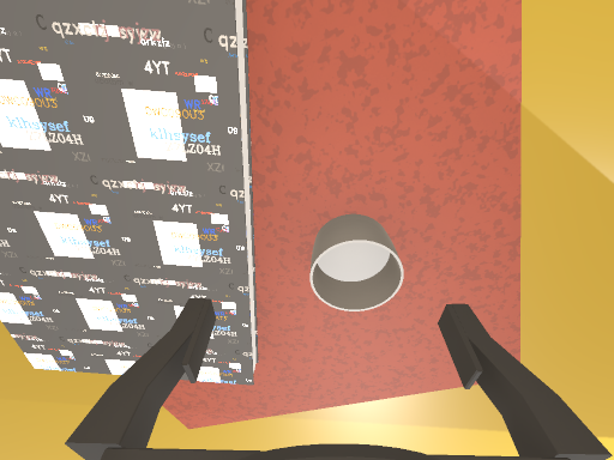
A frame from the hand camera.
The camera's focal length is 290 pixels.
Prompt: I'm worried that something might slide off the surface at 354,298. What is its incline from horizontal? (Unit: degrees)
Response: 88

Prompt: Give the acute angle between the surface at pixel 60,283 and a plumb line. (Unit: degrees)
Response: 90

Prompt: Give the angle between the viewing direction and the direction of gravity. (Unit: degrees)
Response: 31

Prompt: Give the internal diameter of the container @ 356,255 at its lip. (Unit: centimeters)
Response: 4.6

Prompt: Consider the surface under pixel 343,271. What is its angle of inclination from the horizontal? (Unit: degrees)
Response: 0

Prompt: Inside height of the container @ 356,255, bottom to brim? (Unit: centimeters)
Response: 2.2

